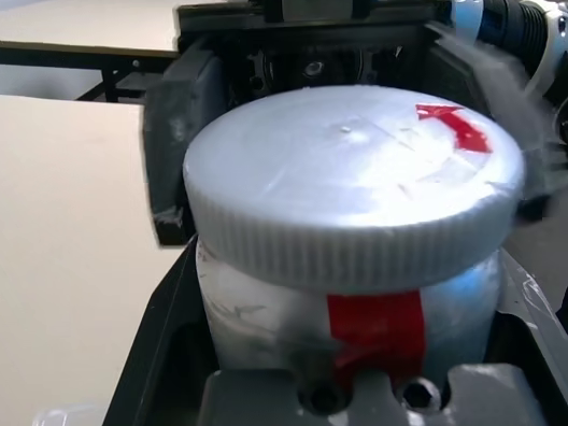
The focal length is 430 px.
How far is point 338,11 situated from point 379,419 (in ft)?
0.420

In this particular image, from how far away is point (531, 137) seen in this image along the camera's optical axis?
0.281 ft

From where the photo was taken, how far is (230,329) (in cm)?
7.5

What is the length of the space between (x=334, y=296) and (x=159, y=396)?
0.033 metres

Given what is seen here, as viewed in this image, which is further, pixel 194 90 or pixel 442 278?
pixel 194 90

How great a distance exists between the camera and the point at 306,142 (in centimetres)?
8.0

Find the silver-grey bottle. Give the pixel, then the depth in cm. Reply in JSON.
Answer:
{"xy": [279, 314], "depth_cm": 6.9}

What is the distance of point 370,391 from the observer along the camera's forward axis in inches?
2.38

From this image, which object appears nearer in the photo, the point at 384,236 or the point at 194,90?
the point at 384,236

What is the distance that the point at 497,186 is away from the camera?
64mm

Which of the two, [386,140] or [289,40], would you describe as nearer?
[386,140]

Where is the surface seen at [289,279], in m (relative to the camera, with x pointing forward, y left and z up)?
(0.066, -0.001, -0.010)

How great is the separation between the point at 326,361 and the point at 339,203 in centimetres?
2.6

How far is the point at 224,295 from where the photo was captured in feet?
0.245

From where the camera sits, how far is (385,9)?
136mm

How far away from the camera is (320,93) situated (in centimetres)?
9.8

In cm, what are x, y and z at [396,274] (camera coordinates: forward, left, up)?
(6.3, -1.7, -0.9)
